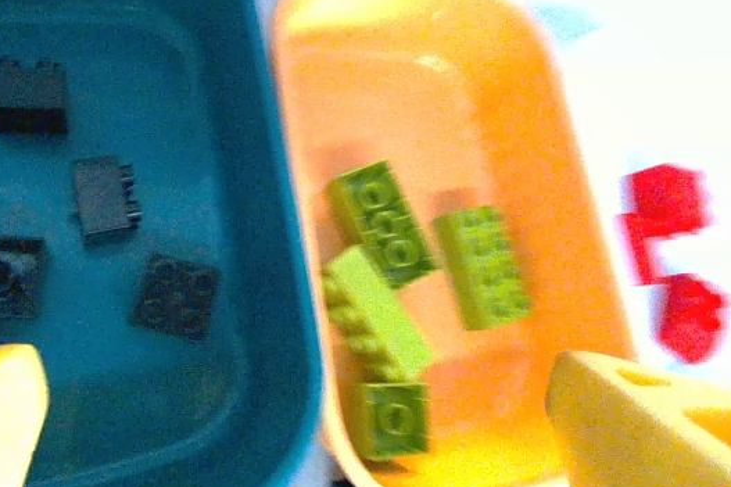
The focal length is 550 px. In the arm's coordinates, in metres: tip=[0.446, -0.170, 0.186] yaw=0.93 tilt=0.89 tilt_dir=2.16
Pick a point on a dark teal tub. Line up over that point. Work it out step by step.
Dark teal tub: pixel (271, 257)
Spot straight below the gripper: (151, 382)
Offset right in the picture ≈ 0.037 m
Offset up in the picture ≈ 0.049 m
Picture right, in the arm's axes = (cos(yaw), sin(yaw)) = (cos(0.93), sin(0.93)) = (0.598, 0.802)
Picture up, in the arm's axes = (-sin(yaw), cos(yaw)) = (-0.802, 0.598)
Move = offset right × picture right + offset up × picture up = 0.037 × (0.598, 0.802) + 0.049 × (-0.802, 0.598) = (-0.017, 0.059) m
New position = tip + move = (0.446, -0.170) + (-0.017, 0.059) = (0.429, -0.111) m
Length of the move = √((-0.017)² + 0.059²) = 0.061 m
Lined up before moving (within 0.02 m)? 0.061 ≥ 0.02, so no
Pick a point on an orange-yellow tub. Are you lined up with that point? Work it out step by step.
Orange-yellow tub: pixel (411, 21)
Spot straight below the gripper: (151, 382)
Offset right in the picture ≈ 0.121 m
Offset up in the picture ≈ 0.194 m
Picture right, in the arm's axes = (cos(yaw), sin(yaw)) = (cos(0.93), sin(0.93)) = (0.598, 0.802)
Picture up, in the arm's axes = (-sin(yaw), cos(yaw)) = (-0.802, 0.598)
Move = offset right × picture right + offset up × picture up = 0.121 × (0.598, 0.802) + 0.194 × (-0.802, 0.598) = (-0.083, 0.213) m
New position = tip + move = (0.446, -0.170) + (-0.083, 0.213) = (0.363, 0.043) m
Length of the move = √((-0.083)² + 0.213²) = 0.229 m
Lined up (within 0.02 m)? 0.229 ≥ 0.02, so no
